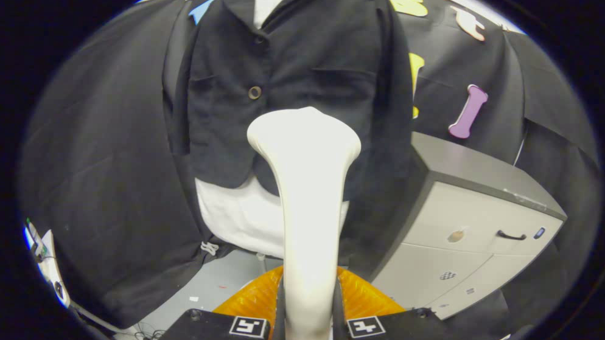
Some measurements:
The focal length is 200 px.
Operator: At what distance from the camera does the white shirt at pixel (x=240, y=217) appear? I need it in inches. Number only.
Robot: 14.3
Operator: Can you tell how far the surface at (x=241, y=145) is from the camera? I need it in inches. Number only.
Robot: 12.8
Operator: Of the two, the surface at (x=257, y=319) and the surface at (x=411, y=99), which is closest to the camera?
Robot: surface at (x=257, y=319)
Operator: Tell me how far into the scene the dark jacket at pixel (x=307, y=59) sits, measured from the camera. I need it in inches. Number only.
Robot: 10.6
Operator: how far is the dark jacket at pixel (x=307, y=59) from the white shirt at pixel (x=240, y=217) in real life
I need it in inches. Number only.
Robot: 13.8
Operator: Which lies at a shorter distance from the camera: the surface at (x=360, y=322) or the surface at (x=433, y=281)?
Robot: surface at (x=360, y=322)
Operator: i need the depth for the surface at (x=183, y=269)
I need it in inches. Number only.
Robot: 39.7
